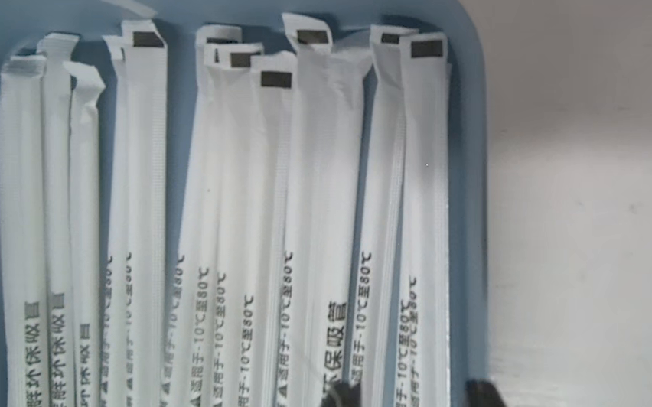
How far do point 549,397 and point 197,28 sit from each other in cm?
16.2

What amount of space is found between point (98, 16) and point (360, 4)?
87 mm

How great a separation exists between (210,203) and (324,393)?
7.0cm

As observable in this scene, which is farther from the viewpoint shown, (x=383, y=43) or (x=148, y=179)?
(x=148, y=179)

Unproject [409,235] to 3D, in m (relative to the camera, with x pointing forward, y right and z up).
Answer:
(0.167, 0.028, -0.009)

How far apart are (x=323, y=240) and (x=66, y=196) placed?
0.09 metres

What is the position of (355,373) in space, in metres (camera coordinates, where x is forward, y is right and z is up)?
(0.181, 0.011, -0.051)

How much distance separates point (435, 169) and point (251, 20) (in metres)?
0.07

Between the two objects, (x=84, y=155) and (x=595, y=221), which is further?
(x=84, y=155)

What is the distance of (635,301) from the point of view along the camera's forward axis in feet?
0.52

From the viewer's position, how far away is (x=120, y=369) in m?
0.20

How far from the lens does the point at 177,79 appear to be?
0.18 metres

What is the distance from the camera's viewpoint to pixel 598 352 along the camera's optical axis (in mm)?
165

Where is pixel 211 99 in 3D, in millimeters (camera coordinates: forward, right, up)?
(174, -37, 33)

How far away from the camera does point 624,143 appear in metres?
0.15

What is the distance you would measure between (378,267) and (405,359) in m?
0.03

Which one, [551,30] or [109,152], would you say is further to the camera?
[109,152]

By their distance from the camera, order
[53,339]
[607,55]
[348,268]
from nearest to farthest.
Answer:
[607,55], [348,268], [53,339]

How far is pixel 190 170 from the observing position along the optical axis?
0.18m

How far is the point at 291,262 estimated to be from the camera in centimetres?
17.8

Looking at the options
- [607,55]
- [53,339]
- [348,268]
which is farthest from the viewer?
[53,339]

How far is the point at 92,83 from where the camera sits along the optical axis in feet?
0.60

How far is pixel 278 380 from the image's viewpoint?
18.7cm
